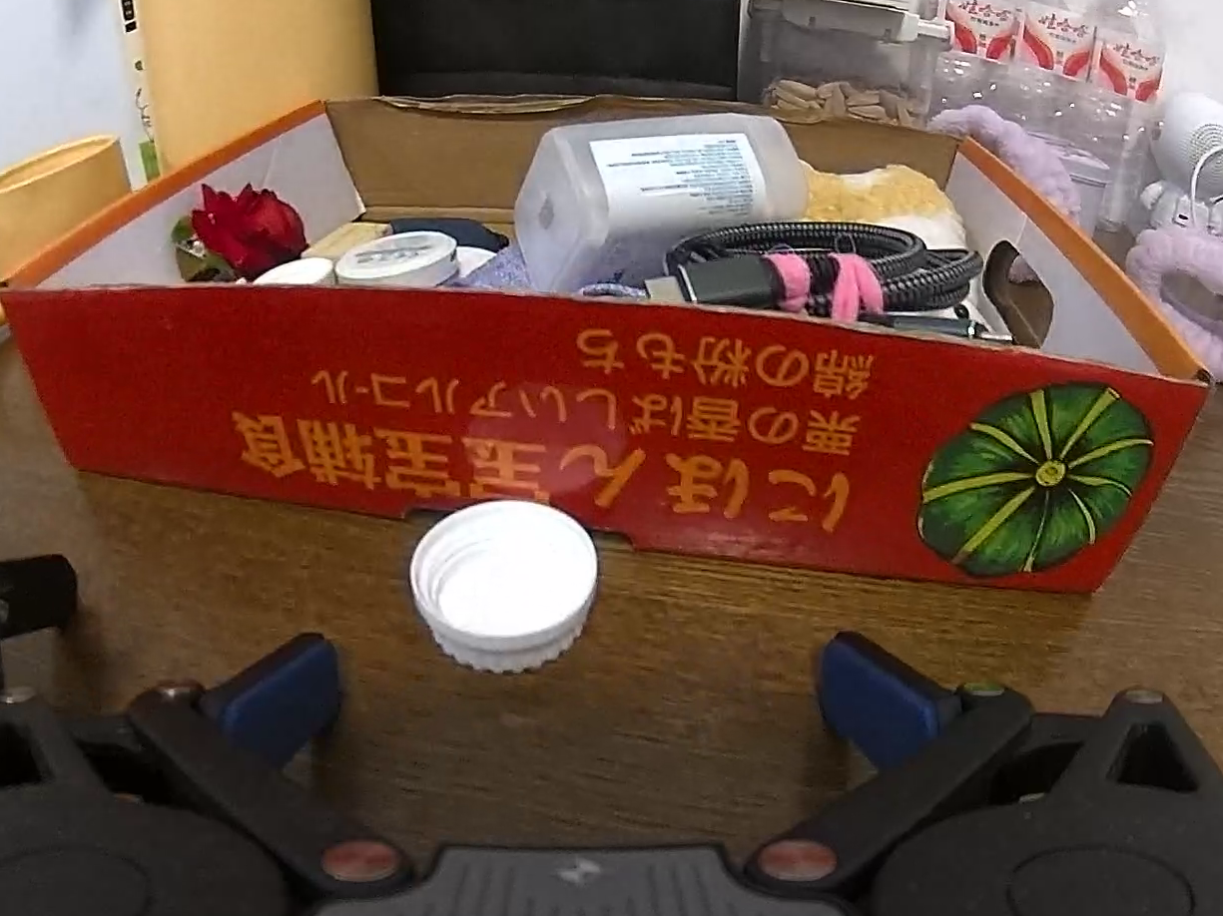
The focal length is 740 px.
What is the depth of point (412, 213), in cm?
36.9
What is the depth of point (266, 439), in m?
0.180
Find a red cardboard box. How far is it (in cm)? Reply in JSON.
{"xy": [689, 429], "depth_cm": 15.5}
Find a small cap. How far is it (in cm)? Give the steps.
Position in the image: (506, 574)
Opposite edges: (411, 585), (595, 585)
Size in pixels = 595 − 411 = 184 px
True size ≈ 4.0 cm
Depth = focal length × true size / size in pixels = 740 × 4.0 / 184 = 16.1 cm
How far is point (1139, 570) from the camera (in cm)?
17.4
